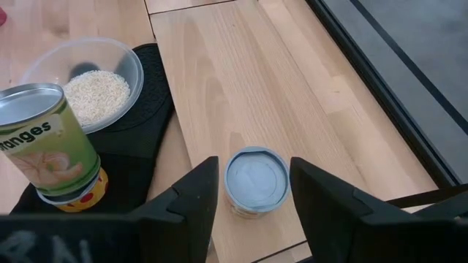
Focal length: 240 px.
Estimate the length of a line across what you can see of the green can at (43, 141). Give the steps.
Real span ≈ 12.8 cm
Endpoints: (14, 88), (75, 200)
Span in pixels = sqrt((75 - 14)^2 + (200 - 88)^2) = 128 px
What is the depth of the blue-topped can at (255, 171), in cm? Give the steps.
Real span ≈ 6.6 cm
Endpoints: (253, 146), (260, 215)
Span in pixels = sqrt((260 - 253)^2 + (215 - 146)^2) = 69 px
Distance = focal length * real span / span in pixels = 240 * 6.6 / 69 = 23.0 cm
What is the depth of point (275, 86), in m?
0.353
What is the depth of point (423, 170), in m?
0.353
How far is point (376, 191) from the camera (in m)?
0.333
